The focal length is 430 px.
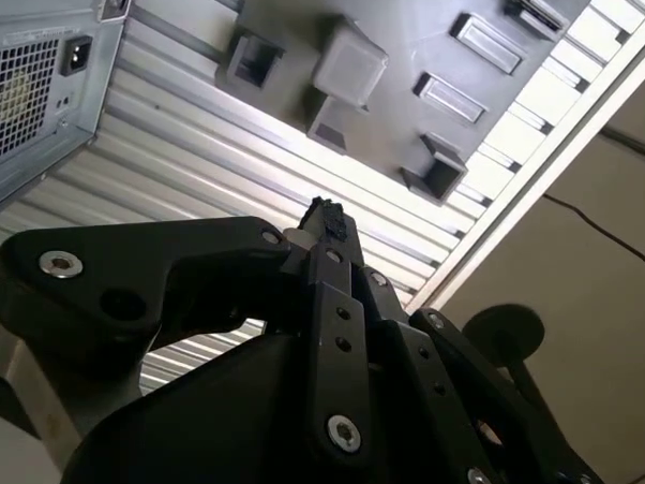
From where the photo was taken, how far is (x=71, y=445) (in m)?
0.060

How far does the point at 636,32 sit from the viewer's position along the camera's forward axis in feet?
1.051

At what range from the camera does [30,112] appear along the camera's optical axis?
0.256m

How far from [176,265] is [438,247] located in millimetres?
368

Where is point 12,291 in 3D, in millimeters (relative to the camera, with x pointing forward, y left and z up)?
(63, 47, -7)

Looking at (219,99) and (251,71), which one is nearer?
(251,71)

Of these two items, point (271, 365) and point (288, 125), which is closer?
point (271, 365)

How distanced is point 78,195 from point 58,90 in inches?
4.79

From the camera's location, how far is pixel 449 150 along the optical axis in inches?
13.72

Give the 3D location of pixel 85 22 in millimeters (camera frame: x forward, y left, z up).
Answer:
(242, 138, 128)

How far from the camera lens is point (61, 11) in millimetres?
214

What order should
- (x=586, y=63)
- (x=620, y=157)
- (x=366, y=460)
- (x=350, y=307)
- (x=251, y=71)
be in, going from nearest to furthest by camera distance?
(x=366, y=460), (x=350, y=307), (x=251, y=71), (x=586, y=63), (x=620, y=157)

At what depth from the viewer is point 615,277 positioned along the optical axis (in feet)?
4.931

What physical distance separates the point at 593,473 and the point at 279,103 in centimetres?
31.0

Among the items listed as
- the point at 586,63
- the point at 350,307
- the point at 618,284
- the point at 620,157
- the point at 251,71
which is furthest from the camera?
the point at 618,284

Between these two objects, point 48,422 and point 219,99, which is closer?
point 48,422

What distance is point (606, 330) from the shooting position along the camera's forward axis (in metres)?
1.648

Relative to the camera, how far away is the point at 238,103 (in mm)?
340

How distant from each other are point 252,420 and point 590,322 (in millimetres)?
1891

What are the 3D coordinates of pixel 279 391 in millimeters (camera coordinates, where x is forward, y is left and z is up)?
(74, 8, -26)

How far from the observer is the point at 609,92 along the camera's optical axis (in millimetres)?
347

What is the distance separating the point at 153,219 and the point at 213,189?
68mm

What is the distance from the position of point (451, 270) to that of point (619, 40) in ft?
0.782
